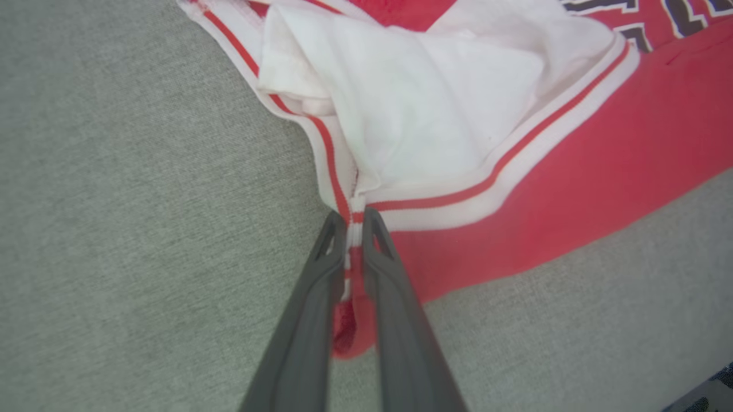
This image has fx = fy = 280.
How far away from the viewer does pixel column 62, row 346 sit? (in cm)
11.1 cm
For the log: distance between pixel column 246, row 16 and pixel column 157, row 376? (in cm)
16.2 cm
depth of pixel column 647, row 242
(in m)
0.138 m
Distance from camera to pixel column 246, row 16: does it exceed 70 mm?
Yep
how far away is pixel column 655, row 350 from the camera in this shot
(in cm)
14.1 cm
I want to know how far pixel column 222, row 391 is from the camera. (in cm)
11.5 cm
